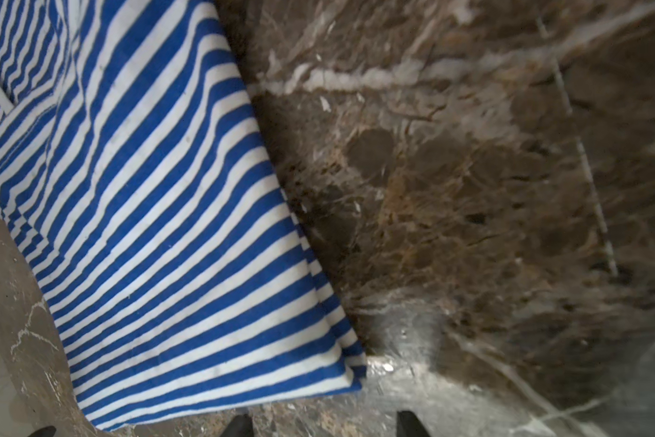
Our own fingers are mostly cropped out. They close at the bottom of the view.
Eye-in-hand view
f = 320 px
How far forward must the end effector still travel before its fingertips draw level with the cloth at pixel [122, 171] in meters? -> Roughly 0.073 m
Give me the in-plane correction for aiming the gripper at the cloth. Give it in meters. -> 0.088 m to the left, 0.055 m up
